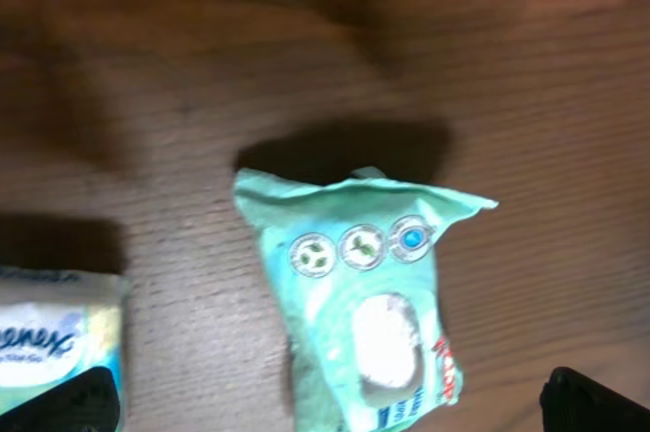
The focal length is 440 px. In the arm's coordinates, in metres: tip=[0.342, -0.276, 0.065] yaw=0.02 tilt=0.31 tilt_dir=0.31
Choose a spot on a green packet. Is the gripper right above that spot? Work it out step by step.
Green packet: at (347, 232)
Going straight down, the gripper lands at: (280, 296)
Error right in the picture ~ 0.017 m
Error up in the picture ~ 0.023 m
Picture right, in the arm's axes = (cos(yaw), sin(yaw)) = (cos(0.02), sin(0.02)) = (1.000, 0.020)
Picture up, in the arm's axes = (-sin(yaw), cos(yaw)) = (-0.020, 1.000)
Move = error right * picture right + error up * picture up = 0.017 * (1.000, 0.020) + 0.023 * (-0.020, 1.000) = (0.017, 0.023) m
New position = tip + move = (0.342, -0.276) + (0.017, 0.023) = (0.359, -0.253) m
Length of the move = sqrt(0.017**2 + 0.023**2) = 0.029 m
Lined up (within 0.02 m)? 0.029 >= 0.02, so no
